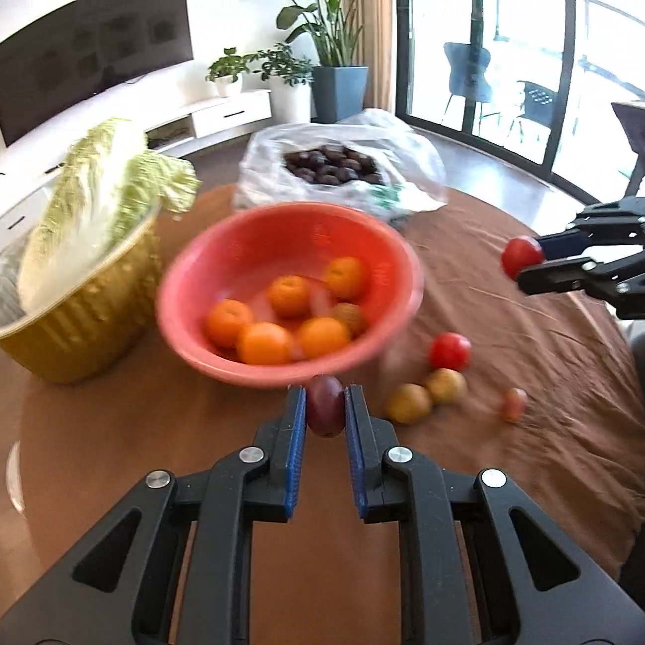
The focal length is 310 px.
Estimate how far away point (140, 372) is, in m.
0.23
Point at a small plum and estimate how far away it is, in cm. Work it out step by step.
Location: (325, 405)
Edges: (326, 374), (326, 437)
Apparent size = 437 - 374 = 63 px
Real size ≈ 2.5 cm
Distance = focal length · real size / apparent size = 310 · 2.5 / 63 = 12.3 cm
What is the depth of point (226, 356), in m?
0.22
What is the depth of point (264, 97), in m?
1.57
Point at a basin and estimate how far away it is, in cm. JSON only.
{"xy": [245, 248], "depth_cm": 28.1}
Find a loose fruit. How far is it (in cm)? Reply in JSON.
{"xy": [409, 403], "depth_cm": 18.6}
